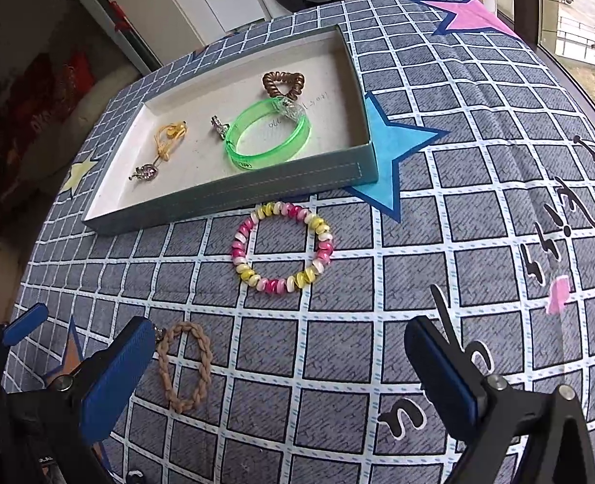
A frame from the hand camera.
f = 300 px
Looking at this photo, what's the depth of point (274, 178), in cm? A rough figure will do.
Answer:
19 centimeters.
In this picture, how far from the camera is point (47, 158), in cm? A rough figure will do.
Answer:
111 centimeters.
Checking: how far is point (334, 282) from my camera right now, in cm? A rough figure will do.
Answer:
17 centimeters.
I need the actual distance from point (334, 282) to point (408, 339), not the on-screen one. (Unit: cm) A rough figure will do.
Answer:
8 centimeters.
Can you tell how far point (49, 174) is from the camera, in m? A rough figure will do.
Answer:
1.18 meters.
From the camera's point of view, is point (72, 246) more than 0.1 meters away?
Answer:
Yes.
